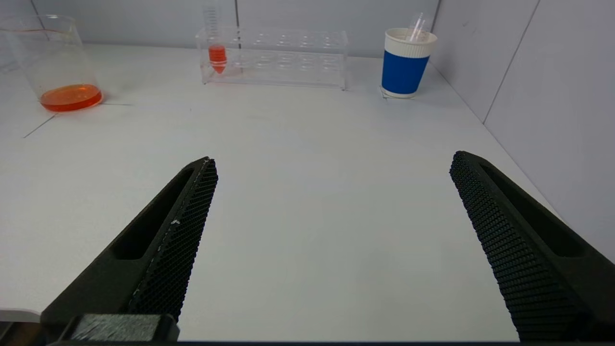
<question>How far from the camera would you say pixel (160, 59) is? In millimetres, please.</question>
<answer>The camera is 593 millimetres from pixel (160, 59).</answer>
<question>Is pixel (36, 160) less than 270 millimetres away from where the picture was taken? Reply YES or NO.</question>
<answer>NO</answer>
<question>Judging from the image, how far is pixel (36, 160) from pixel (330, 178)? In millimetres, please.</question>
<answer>Best guess: 321 millimetres.</answer>
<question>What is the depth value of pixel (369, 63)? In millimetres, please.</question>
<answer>628 millimetres or so.</answer>
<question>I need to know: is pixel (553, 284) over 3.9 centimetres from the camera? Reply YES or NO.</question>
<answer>YES</answer>
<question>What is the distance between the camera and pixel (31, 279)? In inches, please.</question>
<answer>Approximately 9.0 inches.</answer>
